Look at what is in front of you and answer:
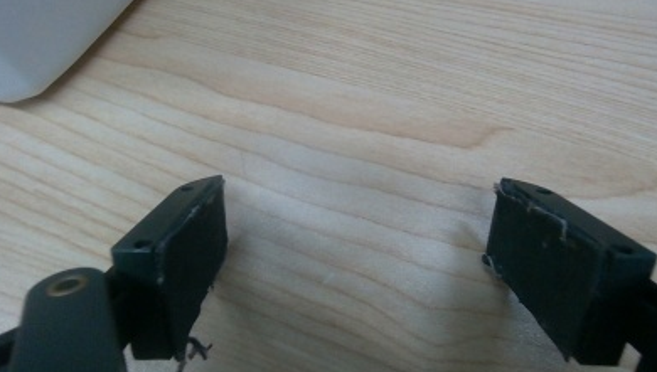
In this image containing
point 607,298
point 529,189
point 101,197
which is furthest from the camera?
point 101,197

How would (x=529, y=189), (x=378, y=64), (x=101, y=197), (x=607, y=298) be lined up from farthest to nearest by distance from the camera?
(x=378, y=64)
(x=101, y=197)
(x=529, y=189)
(x=607, y=298)

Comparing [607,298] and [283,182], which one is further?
[283,182]

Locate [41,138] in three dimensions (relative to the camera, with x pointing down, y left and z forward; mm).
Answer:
(-16, 97, 120)

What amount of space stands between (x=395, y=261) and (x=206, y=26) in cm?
11.9

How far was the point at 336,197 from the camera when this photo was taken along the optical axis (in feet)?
0.365

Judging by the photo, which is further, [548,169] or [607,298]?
[548,169]

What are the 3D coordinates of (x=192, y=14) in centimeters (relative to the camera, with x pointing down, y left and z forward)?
(-7.2, 5.7, 15.1)

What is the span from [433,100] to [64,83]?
0.442 feet

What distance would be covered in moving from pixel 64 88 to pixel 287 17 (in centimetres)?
8.8

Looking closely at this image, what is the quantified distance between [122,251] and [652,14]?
0.208 meters

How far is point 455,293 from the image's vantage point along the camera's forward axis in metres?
0.098

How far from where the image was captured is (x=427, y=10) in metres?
0.153

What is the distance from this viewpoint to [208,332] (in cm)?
9.2

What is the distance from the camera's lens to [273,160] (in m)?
0.117

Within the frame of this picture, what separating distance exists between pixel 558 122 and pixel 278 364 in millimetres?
119

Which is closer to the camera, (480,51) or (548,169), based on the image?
(548,169)

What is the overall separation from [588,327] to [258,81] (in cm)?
11.7

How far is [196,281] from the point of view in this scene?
0.242 feet

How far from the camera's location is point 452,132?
0.124 metres

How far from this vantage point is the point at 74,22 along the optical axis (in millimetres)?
125

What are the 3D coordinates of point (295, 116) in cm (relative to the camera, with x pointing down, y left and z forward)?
(-2.4, 1.1, 12.6)

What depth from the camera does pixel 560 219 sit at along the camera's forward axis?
2.72 inches
